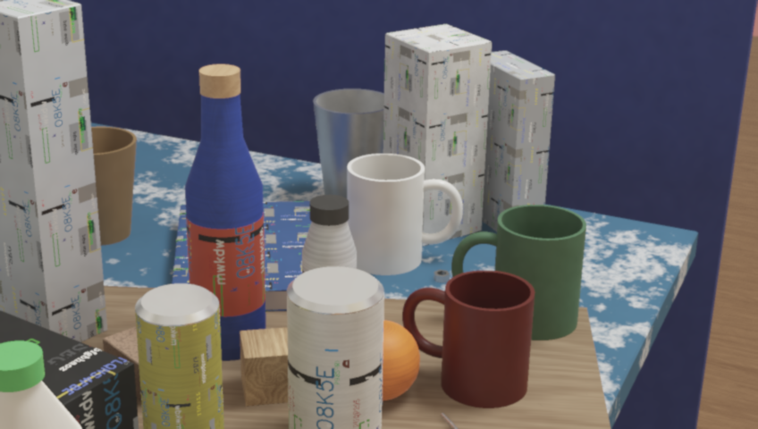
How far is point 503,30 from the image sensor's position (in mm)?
1354

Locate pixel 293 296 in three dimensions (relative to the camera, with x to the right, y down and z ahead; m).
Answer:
(-0.057, 0.055, 0.813)

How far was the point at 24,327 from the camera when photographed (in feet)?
2.834

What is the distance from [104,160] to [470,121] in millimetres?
343

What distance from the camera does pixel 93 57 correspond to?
1.601 metres

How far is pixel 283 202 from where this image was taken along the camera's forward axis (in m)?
1.215

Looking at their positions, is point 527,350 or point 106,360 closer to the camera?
point 106,360

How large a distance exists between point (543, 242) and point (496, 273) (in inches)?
2.32

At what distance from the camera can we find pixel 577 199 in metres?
1.391

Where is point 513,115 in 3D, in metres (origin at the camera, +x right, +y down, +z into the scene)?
(0.126, -0.093, 1.143)

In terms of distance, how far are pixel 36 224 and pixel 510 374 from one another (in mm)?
377

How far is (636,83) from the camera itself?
1.314 meters

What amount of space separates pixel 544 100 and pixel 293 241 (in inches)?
10.62

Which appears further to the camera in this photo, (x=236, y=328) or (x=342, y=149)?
(x=342, y=149)

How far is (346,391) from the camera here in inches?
32.35

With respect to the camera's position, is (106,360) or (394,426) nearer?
(106,360)

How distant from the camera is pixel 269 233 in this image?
1.146 metres
